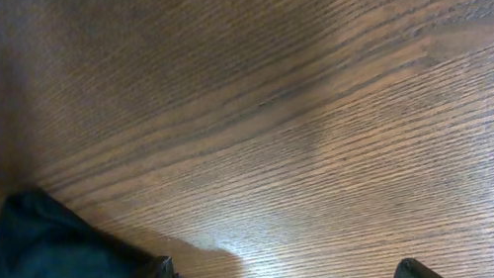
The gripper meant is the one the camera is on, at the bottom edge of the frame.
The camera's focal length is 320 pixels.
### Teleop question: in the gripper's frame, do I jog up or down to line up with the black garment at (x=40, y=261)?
down

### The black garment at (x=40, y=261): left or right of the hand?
left

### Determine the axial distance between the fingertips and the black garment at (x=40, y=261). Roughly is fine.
around 0.11 meters

